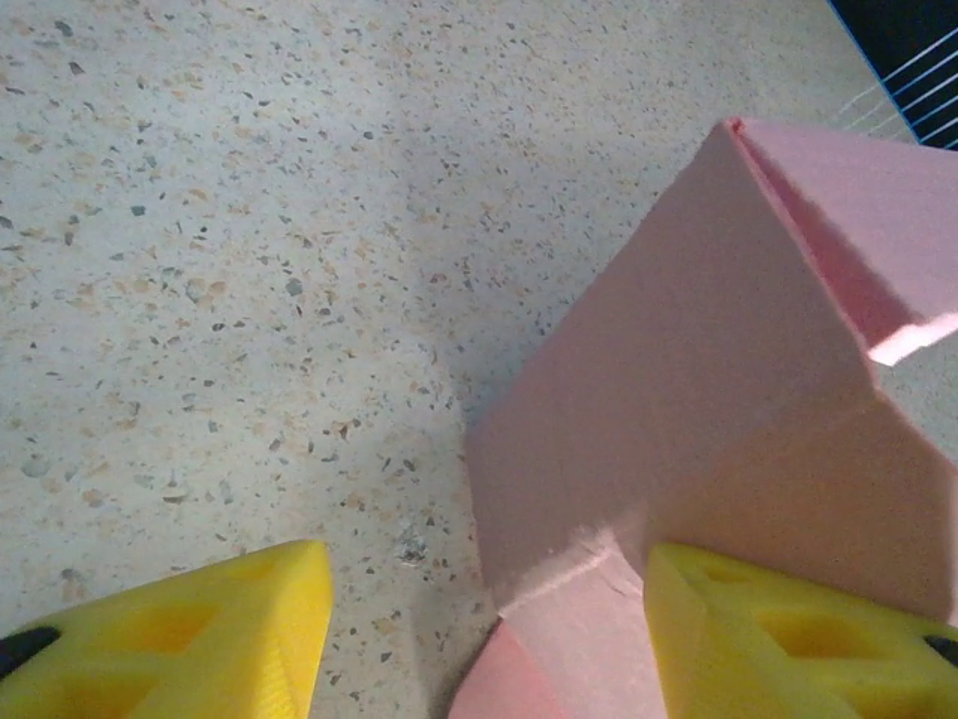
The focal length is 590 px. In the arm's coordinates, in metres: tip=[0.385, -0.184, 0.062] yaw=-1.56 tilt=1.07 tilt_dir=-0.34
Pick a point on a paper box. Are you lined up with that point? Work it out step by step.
Paper box: at (699, 405)
Spot straight below the gripper: (370, 600)
Offset right in the image ≈ 0.016 m
Offset up in the image ≈ 0.021 m
Image right, in the arm's axes = (cos(yaw), sin(yaw)) = (cos(-1.56), sin(-1.56)) = (0.011, -1.000)
Image up, in the arm's axes = (-sin(yaw), cos(yaw)) = (1.000, 0.011)
Move = offset right · image right + offset up · image up = 0.016 · (0.011, -1.000) + 0.021 · (1.000, 0.011) = (0.021, -0.016) m
Target = tip + move = (0.385, -0.184) + (0.021, -0.016) = (0.406, -0.200) m
Distance to move = √(0.021² + (-0.016)²) = 0.026 m
Lined up (within 0.02 m)? 0.026 ≥ 0.02, so no
